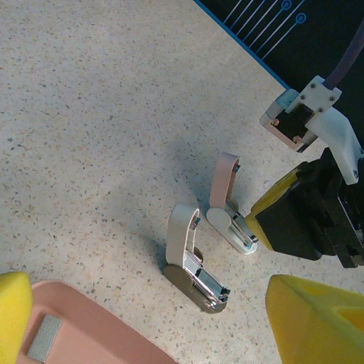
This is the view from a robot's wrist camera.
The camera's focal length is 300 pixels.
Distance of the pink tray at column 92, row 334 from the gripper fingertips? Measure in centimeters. ~13.1 cm
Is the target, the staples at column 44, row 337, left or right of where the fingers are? left
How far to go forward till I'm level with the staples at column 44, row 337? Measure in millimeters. ~53 mm
